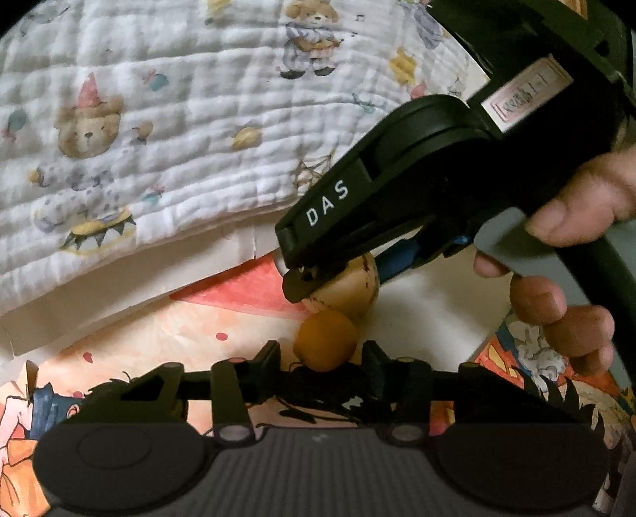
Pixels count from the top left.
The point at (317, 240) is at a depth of 4.0 inches.
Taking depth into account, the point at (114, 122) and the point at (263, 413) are 6.1 inches apart.
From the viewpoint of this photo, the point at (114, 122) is 3.4 inches away.
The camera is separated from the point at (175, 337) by 6.6 inches.
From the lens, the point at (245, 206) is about 5.9 inches away.
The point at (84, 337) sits 5.6 inches from the camera.
